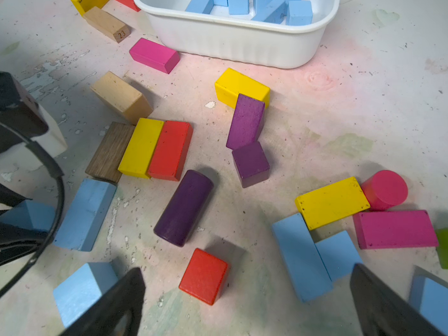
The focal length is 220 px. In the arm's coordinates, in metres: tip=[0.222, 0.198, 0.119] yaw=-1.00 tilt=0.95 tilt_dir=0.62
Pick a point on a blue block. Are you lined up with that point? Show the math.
Blue block: pixel (312, 284)
Where the gripper would land if lowered straight down: (250, 274)
Offset right in the picture ≈ 0.050 m
Offset up in the picture ≈ -0.006 m
Picture right, in the arm's axes = (cos(yaw), sin(yaw)) = (cos(-1.00), sin(-1.00)) = (0.540, -0.841)
Picture up, in the arm's axes = (-sin(yaw), cos(yaw)) = (0.841, 0.540)
Move = offset right × picture right + offset up × picture up = 0.050 × (0.540, -0.841) + (-0.006) × (0.841, 0.540) = (0.022, -0.045) m
Target = tip + move = (0.222, 0.198) + (0.022, -0.045) = (0.244, 0.153) m
Length of the move = √(0.022² + (-0.045)²) = 0.050 m
Lined up (within 0.02 m)? 0.050 ≥ 0.02, so no
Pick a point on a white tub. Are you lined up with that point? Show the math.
White tub: pixel (216, 35)
Where the gripper would land if lowered straight down: (250, 274)
Offset right in the picture ≈ -0.036 m
Offset up in the picture ≈ 0.232 m
Picture right, in the arm's axes = (cos(yaw), sin(yaw)) = (cos(-1.00), sin(-1.00)) = (0.540, -0.841)
Picture up, in the arm's axes = (-sin(yaw), cos(yaw)) = (0.841, 0.540)
Move = offset right × picture right + offset up × picture up = -0.036 × (0.540, -0.841) + 0.232 × (0.841, 0.540) = (0.176, 0.156) m
Target = tip + move = (0.222, 0.198) + (0.176, 0.156) = (0.398, 0.354) m
Length of the move = √(0.176² + 0.156²) = 0.235 m
Lined up (within 0.02 m)? 0.235 ≥ 0.02, so no
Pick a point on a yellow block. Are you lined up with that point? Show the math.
Yellow block: pixel (331, 203)
Where the gripper would land if lowered straight down: (250, 274)
Offset right in the picture ≈ 0.075 m
Offset up in the picture ≈ 0.054 m
Picture right, in the arm's axes = (cos(yaw), sin(yaw)) = (cos(-1.00), sin(-1.00)) = (0.540, -0.841)
Picture up, in the arm's axes = (-sin(yaw), cos(yaw)) = (0.841, 0.540)
Move = offset right × picture right + offset up × picture up = 0.075 × (0.540, -0.841) + 0.054 × (0.841, 0.540) = (0.086, -0.034) m
Target = tip + move = (0.222, 0.198) + (0.086, -0.034) = (0.308, 0.164) m
Length of the move = √(0.086² + (-0.034)²) = 0.092 m
Lined up (within 0.02 m)? 0.092 ≥ 0.02, so no
